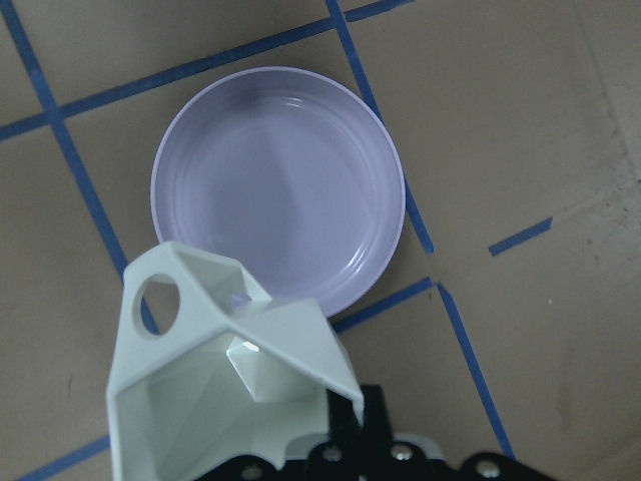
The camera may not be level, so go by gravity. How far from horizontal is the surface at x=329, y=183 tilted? 1°
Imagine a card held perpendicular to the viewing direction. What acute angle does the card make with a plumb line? 77°
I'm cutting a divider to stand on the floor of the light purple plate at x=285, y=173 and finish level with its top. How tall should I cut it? 2.1 centimetres
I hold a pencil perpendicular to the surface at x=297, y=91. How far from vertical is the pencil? 39°
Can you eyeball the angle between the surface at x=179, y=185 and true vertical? 63°
